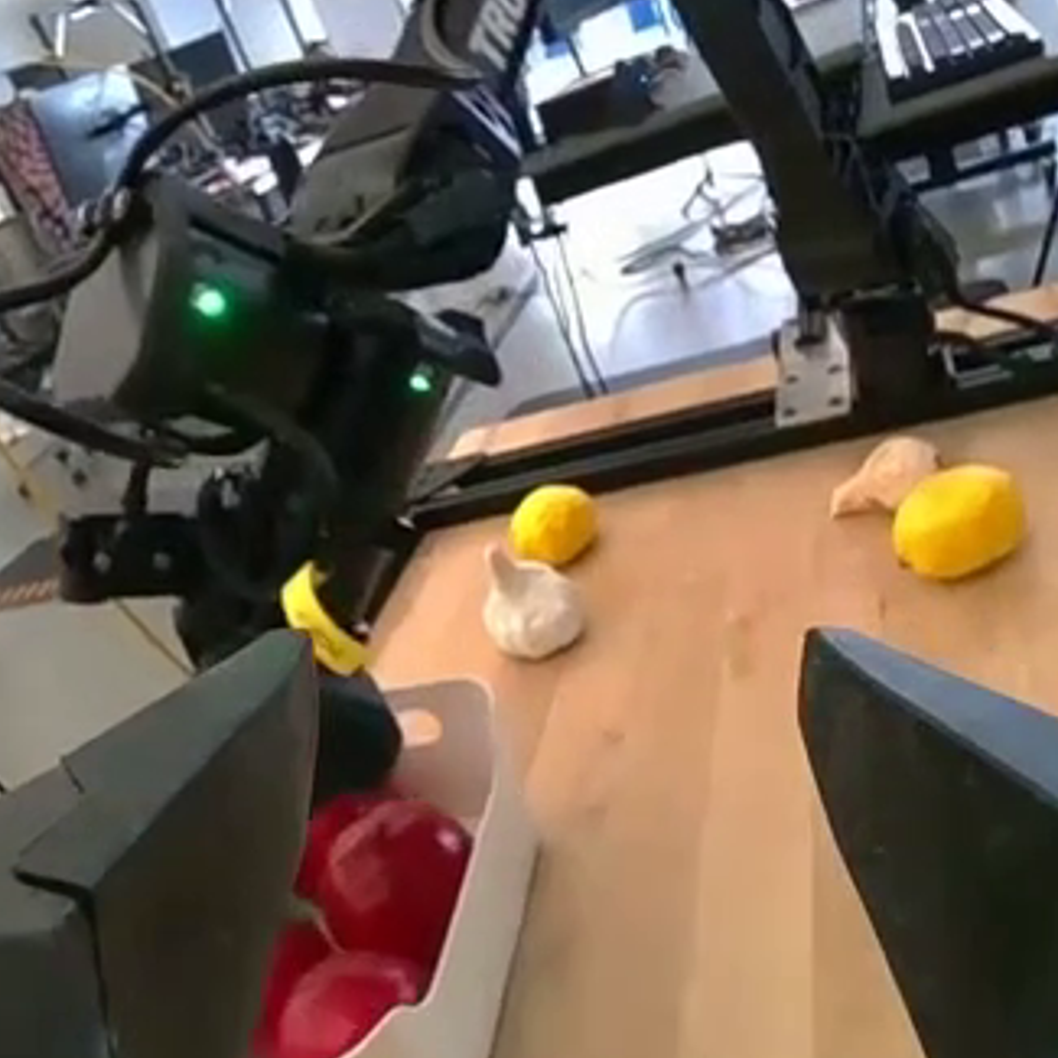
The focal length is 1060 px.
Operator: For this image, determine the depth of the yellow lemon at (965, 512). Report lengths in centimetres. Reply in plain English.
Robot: The yellow lemon at (965, 512) lies at roughly 51.8 cm from the camera.
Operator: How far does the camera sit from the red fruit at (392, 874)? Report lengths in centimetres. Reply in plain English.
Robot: The red fruit at (392, 874) sits 41.6 cm from the camera.
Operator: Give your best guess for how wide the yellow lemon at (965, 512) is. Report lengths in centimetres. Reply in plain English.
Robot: The width of the yellow lemon at (965, 512) is 6.3 cm.
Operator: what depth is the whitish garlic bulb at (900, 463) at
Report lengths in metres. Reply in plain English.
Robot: In this image, the depth of the whitish garlic bulb at (900, 463) is roughly 0.590 m.
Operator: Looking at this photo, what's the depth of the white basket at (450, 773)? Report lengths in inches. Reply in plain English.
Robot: Looking through the camera, the white basket at (450, 773) is about 19.4 in away.
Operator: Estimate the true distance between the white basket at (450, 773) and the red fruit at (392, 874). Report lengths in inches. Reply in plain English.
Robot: The real-world distance between the white basket at (450, 773) and the red fruit at (392, 874) is approximately 3.3 in.
